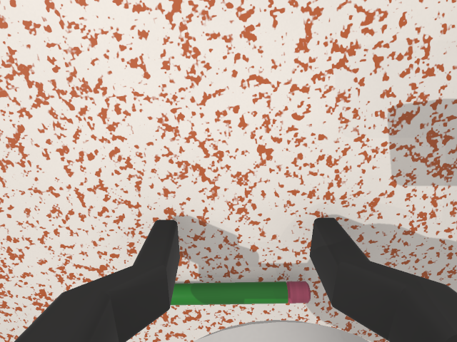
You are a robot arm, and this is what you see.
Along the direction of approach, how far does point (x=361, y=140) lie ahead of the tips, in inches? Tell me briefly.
Looking down the gripper's axis, the fingertips are behind point (x=361, y=140) by 0.2 in.
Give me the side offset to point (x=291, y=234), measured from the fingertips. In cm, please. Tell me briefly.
The TCP must translate sideways to align with point (x=291, y=234), by 2.1 cm right.
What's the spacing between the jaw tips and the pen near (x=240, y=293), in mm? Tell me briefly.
The pen near (x=240, y=293) lies roughly 28 mm from the fingertips.
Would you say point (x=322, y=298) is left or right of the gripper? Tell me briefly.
Aligning the TCP with point (x=322, y=298) requires a shift to the right.
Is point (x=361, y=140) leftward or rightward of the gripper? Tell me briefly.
To reach point (x=361, y=140), the hand has to go right.
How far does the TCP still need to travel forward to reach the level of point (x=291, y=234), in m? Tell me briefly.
The gripper's remaining advance to be level with point (x=291, y=234) is 0.006 m.
